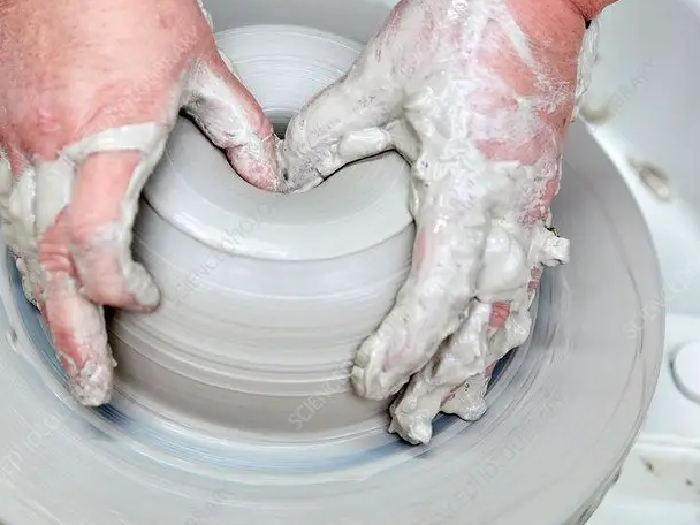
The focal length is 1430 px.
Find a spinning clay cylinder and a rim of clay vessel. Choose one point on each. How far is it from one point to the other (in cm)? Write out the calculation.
Spinning clay cylinder: at (264, 267), depth ≈ 56.5 cm
Rim of clay vessel: at (273, 214), depth ≈ 57.3 cm
Gap in the image plane ≈ 2.1 cm
Depth gap = 57.3 - 56.5 = 0.8 cm
Distance = √(gap in the image plane² + depth gap²) = √(2.1² + 0.8²) = 2.2 cm
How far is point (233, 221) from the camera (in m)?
0.569
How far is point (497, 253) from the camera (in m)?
0.568
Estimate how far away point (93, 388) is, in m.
0.568
